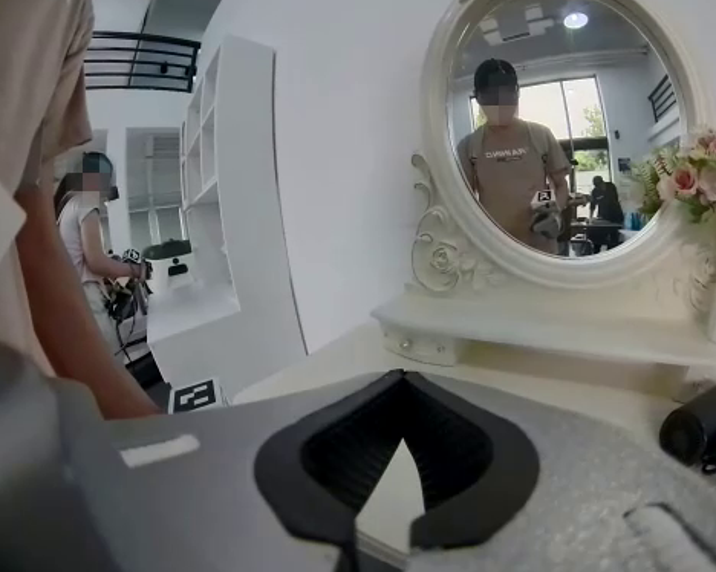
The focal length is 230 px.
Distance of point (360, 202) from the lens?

23.7 in.

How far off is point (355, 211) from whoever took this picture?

24.6 in.

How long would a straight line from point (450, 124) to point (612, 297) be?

17.3 in.

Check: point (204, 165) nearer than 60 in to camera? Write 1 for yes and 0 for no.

1

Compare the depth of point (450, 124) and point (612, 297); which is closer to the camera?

Point (612, 297).

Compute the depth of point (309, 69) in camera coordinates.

23.9 in.

